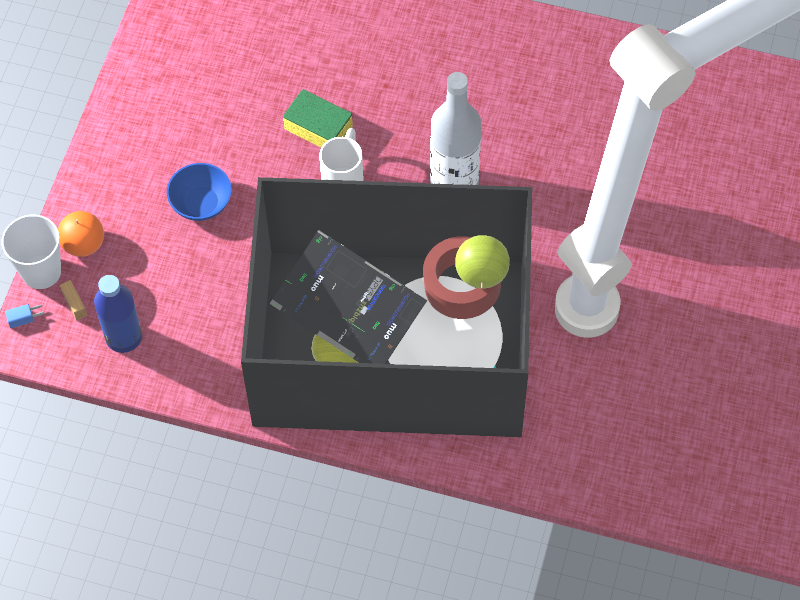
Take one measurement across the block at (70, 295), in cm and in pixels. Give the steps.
Actual size ≈ 6.0 cm
Edges: (64, 283), (81, 317)
Size in the image = √((81 − 64)² + (317 − 283)²) = 38 px
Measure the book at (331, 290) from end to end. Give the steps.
Actual size ≈ 18.9 cm
Edges: (294, 266), (402, 337)
Size in the image = √((402 − 294)² + (337 − 266)²) = 129 px
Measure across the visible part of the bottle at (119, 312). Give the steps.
Actual size ≈ 5.4 cm
Edges: (99, 318), (135, 308)
Size in the image = √((135 − 99)² + (318 − 308)²) = 37 px
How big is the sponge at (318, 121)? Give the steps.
Actual size ≈ 9.8 cm
Edges: (290, 107), (345, 134)
Size in the image = √((345 − 290)² + (134 − 107)²) = 61 px
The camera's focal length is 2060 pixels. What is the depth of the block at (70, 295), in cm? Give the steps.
Depth = focal length × actual size / size in the image = 2060 × 6.0 / 38 = 325.3 cm
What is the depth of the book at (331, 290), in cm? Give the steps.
Depth = focal length × actual size / size in the image = 2060 × 18.9 / 129 = 301.8 cm
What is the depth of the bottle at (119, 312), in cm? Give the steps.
Depth = focal length × actual size / size in the image = 2060 × 5.4 / 37 = 300.6 cm
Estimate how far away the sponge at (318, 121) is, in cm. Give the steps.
Depth = focal length × actual size / size in the image = 2060 × 9.8 / 61 = 331.0 cm
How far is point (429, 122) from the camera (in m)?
3.31
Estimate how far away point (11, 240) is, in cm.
313.1
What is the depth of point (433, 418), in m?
3.01
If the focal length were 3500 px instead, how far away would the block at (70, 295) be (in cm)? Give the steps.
Depth = focal length × actual size / size in the image = 3500 × 6.0 / 38 = 552.6 cm
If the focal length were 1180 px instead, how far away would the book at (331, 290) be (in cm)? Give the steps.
Depth = focal length × actual size / size in the image = 1180 × 18.9 / 129 = 172.9 cm
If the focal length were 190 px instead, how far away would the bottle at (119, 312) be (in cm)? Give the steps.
Depth = focal length × actual size / size in the image = 190 × 5.4 / 37 = 27.7 cm
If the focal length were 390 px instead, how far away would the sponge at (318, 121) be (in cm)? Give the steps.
Depth = focal length × actual size / size in the image = 390 × 9.8 / 61 = 62.7 cm
